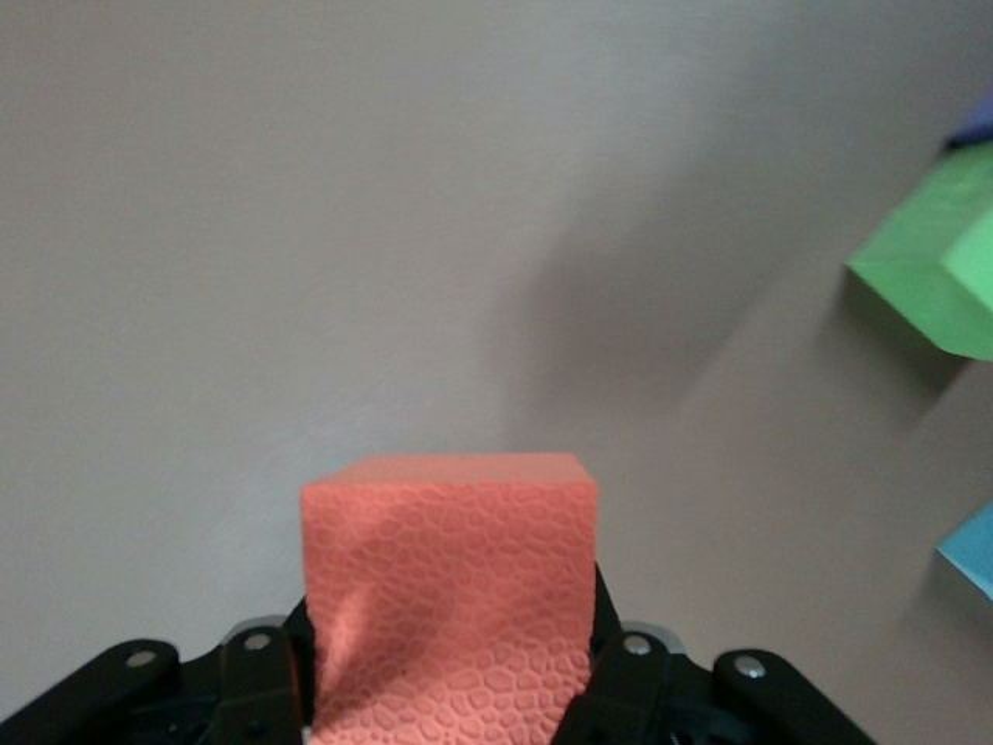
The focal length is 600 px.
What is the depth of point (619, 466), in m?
0.281
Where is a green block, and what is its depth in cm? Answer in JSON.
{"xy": [928, 256], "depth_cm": 21.0}
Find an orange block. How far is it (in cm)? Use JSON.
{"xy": [450, 570], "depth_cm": 12.2}
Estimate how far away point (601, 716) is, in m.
0.087
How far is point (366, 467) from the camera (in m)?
0.150
